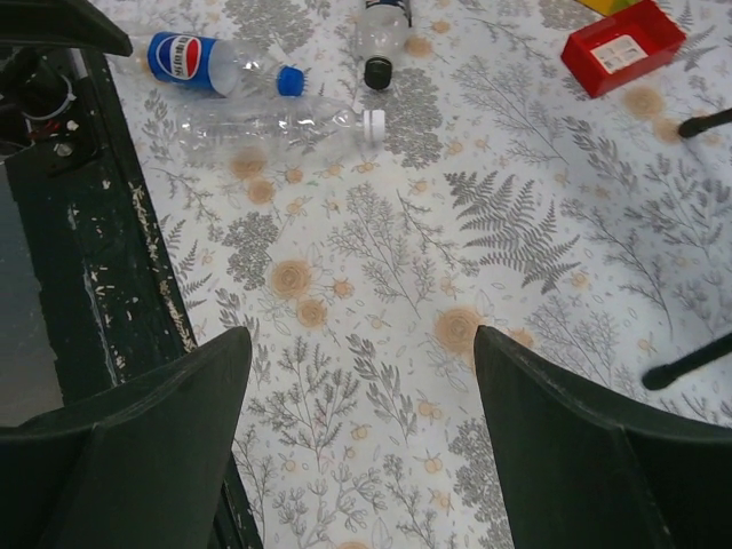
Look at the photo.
**Suppose the camera sits at the origin with axes x right, y forward, z up. Where, in m, is the bottle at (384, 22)?**
(0.019, 0.469, 0.271)

